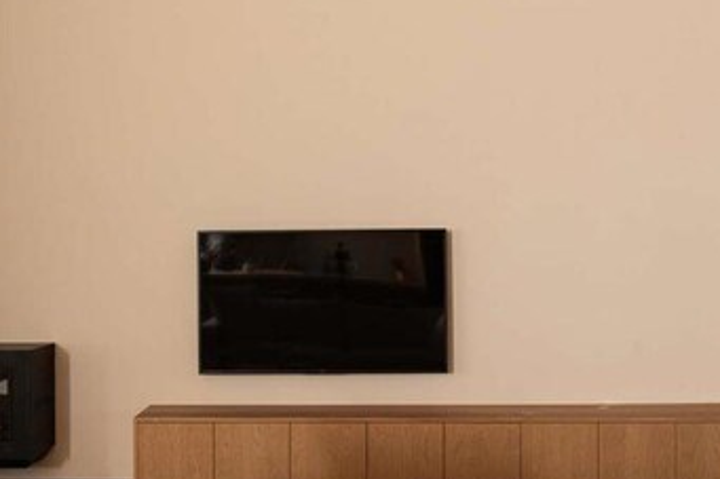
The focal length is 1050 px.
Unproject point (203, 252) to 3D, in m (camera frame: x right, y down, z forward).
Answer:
(-0.76, 0.06, 5.07)

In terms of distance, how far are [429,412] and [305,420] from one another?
614 millimetres

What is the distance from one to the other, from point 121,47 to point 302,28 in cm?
90

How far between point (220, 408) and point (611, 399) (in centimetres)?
190

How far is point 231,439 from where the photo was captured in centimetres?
471

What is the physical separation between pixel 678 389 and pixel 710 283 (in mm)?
536

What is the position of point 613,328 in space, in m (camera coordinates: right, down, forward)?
(1.23, 0.43, 5.17)

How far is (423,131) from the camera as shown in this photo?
5170 millimetres

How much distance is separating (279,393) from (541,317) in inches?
52.5

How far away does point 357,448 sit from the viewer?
4.69 meters

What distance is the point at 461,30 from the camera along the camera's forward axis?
518 cm

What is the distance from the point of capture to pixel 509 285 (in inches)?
203

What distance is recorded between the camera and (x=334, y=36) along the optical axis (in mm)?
5168

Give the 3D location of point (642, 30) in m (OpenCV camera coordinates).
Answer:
(1.38, -1.02, 5.19)

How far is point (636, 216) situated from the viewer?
5.18 meters

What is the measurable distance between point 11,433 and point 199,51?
2.03m

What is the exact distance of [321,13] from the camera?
5167 mm

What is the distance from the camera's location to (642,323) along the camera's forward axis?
17.0ft
